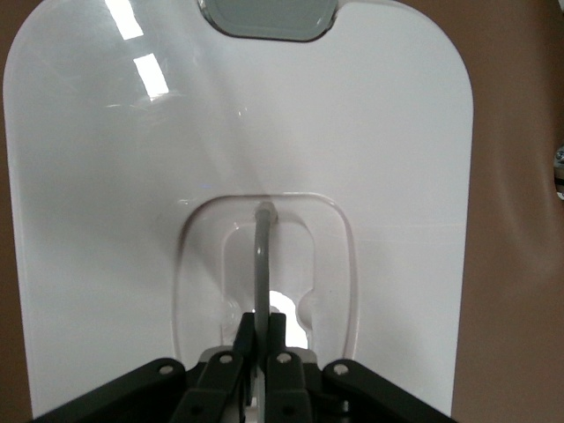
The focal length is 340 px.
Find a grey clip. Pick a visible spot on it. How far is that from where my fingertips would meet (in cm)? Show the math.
Where the fingertips would meet: at (263, 344), depth ≈ 16.4 cm
Grey clip: at (267, 18), depth ≈ 15.5 cm
Ahead = object depth - fingertip depth = 15.5 - 16.4 = -0.9 cm
Right of the fingertips ≈ 0.2 cm
Down from the fingertips ≈ -15.2 cm
Straight-line distance = √(ahead² + right² + down²) = √((-0.9)² + 0.2² + (-15.2)²) = 15.2 cm
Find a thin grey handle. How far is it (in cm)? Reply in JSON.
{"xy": [260, 263], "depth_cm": 15.7}
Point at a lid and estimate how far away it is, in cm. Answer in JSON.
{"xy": [115, 176], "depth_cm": 16.5}
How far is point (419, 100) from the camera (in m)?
0.174
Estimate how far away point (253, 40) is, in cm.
15.7
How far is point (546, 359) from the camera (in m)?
0.551
